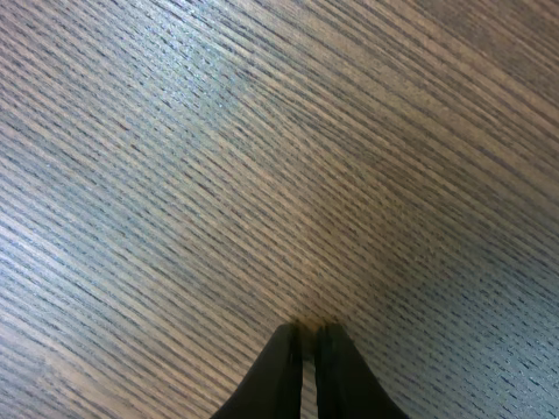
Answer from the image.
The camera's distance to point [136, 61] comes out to 3.6 inches.
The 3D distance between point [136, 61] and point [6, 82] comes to 1.3 inches.
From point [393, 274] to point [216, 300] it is 1.8 inches.
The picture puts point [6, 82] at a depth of 3.7 inches.
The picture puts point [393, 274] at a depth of 3.7 inches.
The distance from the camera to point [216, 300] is 3.9 inches.
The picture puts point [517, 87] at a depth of 3.3 inches.
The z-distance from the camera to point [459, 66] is 3.3 inches.
